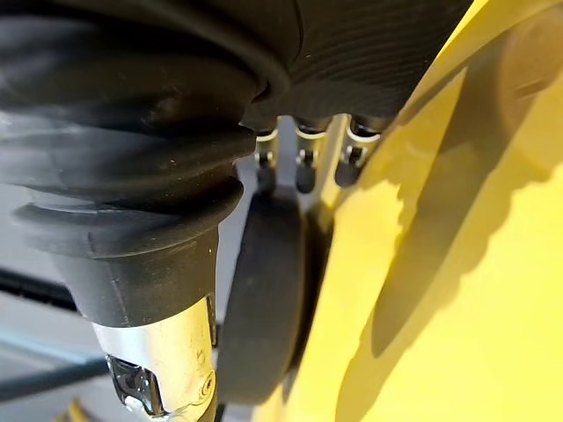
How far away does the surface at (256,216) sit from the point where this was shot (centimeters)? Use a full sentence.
From the lens, the surface at (256,216) is about 19.2 cm away.
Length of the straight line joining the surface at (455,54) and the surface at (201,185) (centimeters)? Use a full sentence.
The vector from the surface at (455,54) to the surface at (201,185) has a length of 15.2 cm.
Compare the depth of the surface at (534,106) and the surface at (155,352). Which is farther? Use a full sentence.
Measured from the camera, the farther of the surface at (534,106) and the surface at (155,352) is the surface at (534,106).
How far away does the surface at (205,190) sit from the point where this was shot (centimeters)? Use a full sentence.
The camera is separated from the surface at (205,190) by 6.2 cm.
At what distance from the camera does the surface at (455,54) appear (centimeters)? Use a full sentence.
The surface at (455,54) has a depth from the camera of 13.4 cm.
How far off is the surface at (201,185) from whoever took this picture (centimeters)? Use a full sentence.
In this image, the depth of the surface at (201,185) is roughly 6.1 cm.
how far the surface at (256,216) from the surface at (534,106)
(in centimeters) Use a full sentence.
The surface at (256,216) and the surface at (534,106) sit about 15.5 cm from each other.
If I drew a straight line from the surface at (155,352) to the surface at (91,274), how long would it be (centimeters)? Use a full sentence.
The surface at (155,352) and the surface at (91,274) are 3.3 cm apart.
